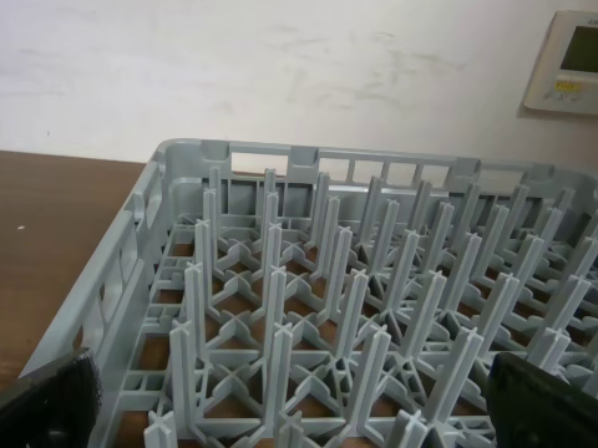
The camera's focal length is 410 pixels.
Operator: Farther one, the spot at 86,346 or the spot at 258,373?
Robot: spot at 258,373
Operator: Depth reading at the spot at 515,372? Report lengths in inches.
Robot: 3.4
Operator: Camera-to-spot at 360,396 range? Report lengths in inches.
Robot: 9.6
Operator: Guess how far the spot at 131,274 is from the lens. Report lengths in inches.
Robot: 11.3
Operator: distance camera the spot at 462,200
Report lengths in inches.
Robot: 18.2
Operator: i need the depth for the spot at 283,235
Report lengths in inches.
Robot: 17.6
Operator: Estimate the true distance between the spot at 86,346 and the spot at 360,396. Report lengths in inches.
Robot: 6.3
